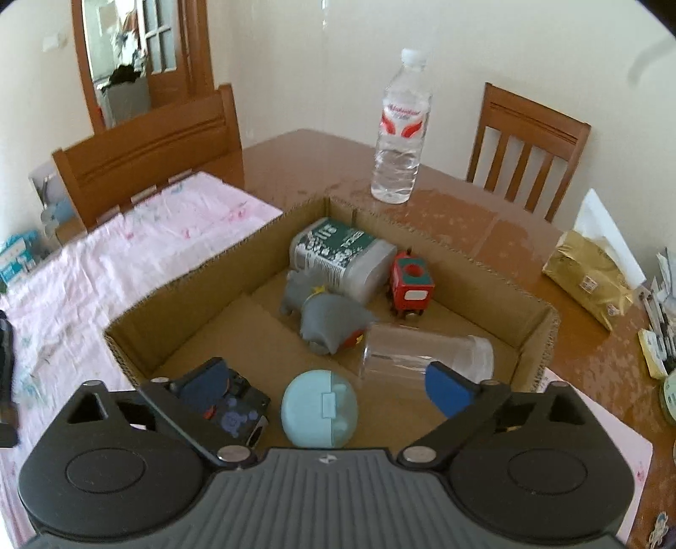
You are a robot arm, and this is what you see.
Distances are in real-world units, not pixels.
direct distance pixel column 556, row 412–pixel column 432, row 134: 1225 millimetres.
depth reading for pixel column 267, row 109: 1513 millimetres.
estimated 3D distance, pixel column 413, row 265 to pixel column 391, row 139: 203 millimetres.
